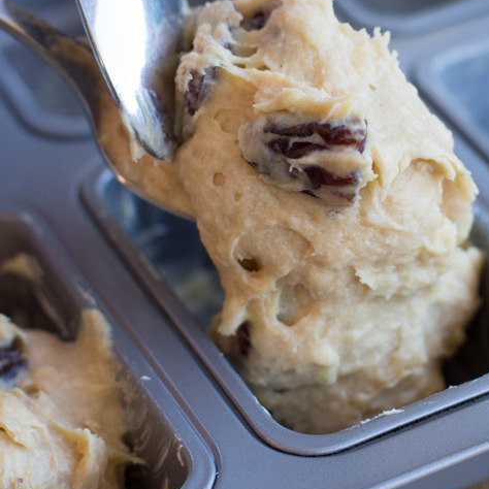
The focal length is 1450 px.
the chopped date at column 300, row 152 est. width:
1.2 centimeters.
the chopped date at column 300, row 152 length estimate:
2.0 centimeters.
